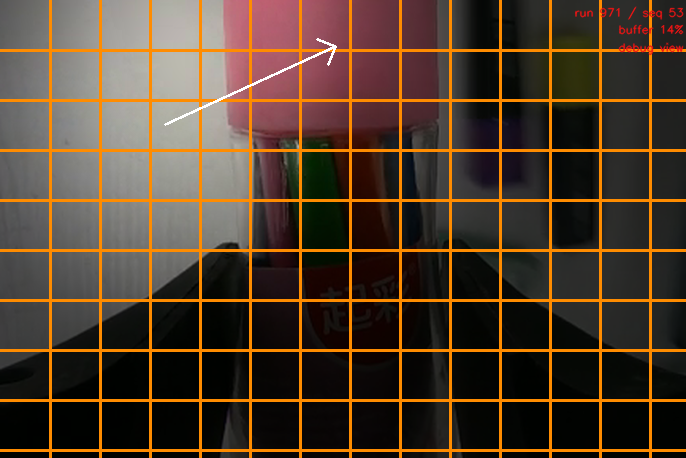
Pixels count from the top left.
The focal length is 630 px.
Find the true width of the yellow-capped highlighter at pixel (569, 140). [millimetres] Around 24 millimetres
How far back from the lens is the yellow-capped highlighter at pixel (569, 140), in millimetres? Around 298 millimetres
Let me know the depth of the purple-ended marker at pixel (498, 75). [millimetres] Around 282 millimetres
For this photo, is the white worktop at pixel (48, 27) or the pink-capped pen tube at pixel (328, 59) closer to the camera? The pink-capped pen tube
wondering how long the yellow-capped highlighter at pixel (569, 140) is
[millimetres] Around 104 millimetres
